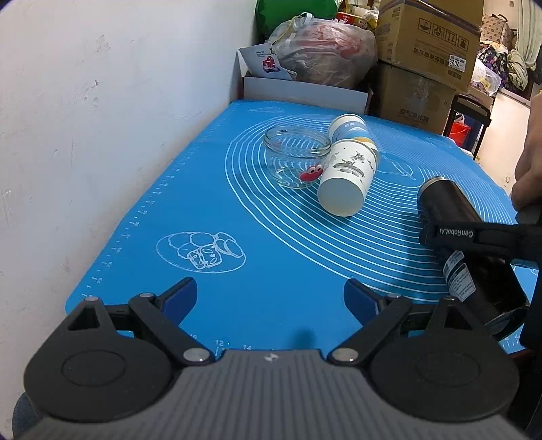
Find the distance between the point at (375, 92) and the camera. (in m)
Looks like 0.745 meters.
Which one's nearer, the point at (216, 409) or the point at (233, 332)?
the point at (216, 409)
Work out how far the point at (216, 409) is from the point at (233, 332). (in m)
~0.135 meters
Which is nearer in depth, the point at (200, 155) or the point at (169, 188)?
The nearer one is the point at (169, 188).
The point at (150, 119) is less than 0.2 meters from camera, true? Yes or no?
no
Find the depth of the point at (403, 238). (in m)
I'd estimate 0.260 meters.
Find the distance between the point at (403, 238) and the point at (169, 188). (in m)
My estimate is 0.290 meters.
dist the point at (200, 155) to the point at (150, 119)? (in m)
I get 0.100 meters.
